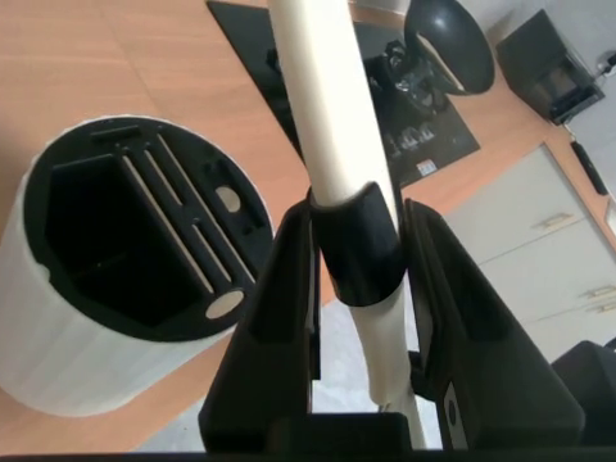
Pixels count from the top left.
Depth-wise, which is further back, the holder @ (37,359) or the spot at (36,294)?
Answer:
holder @ (37,359)
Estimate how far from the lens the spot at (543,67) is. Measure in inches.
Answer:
56.3
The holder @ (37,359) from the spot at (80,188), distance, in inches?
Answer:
4.4
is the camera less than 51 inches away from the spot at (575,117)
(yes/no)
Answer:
no
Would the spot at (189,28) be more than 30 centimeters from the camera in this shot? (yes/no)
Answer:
yes
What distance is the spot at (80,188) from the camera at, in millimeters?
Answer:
227
